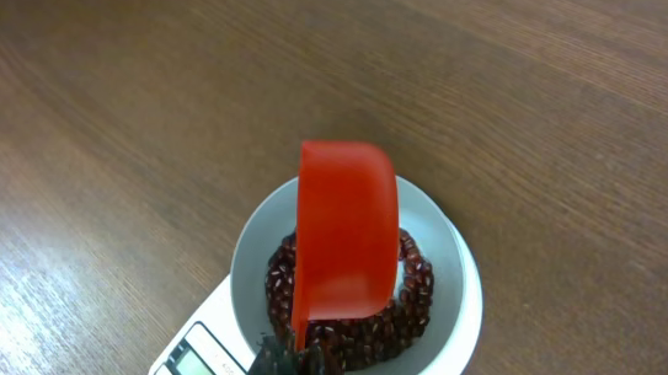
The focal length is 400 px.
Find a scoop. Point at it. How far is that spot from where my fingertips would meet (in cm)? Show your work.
Where the fingertips would meet: at (300, 358), depth ~ 9.5 cm
Scoop: at (347, 192), depth ~ 10.7 cm
Ahead = object depth - fingertip depth = 10.7 - 9.5 = 1.2 cm
Right of the fingertips ~ 1.2 cm
Down from the fingertips ~ -4.0 cm
Straight-line distance = sqrt(ahead**2 + right**2 + down**2) = sqrt(1.2**2 + 1.2**2 + (-4.0)**2) = 4.3 cm
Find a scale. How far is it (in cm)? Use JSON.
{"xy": [199, 368], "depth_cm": 27.3}
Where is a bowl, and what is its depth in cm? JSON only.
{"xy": [423, 220], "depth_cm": 21.4}
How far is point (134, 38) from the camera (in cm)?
41.9
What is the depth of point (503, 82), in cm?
30.8
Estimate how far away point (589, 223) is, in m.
0.26
